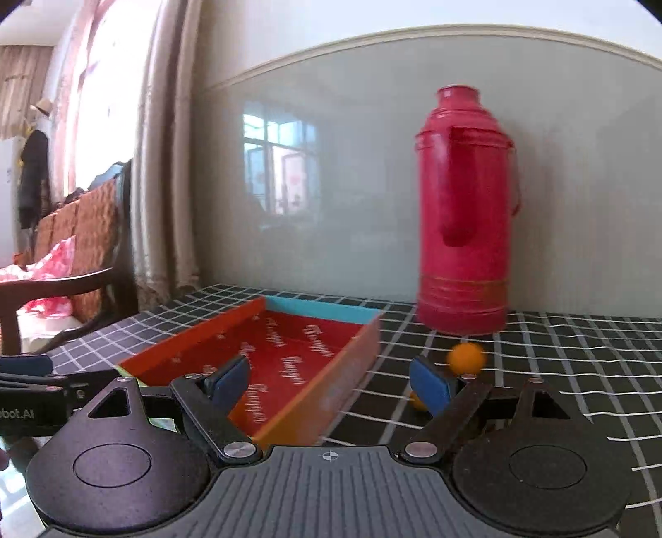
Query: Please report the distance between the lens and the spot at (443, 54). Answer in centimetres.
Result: 43.7 centimetres.
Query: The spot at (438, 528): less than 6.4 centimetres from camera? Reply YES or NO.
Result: YES.
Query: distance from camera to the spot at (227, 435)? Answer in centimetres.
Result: 6.1 centimetres.
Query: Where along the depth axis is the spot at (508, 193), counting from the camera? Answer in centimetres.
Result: 36.2 centimetres.
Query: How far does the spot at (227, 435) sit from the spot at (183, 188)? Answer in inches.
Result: 30.0 inches.
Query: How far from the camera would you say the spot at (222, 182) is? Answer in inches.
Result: 28.4 inches.
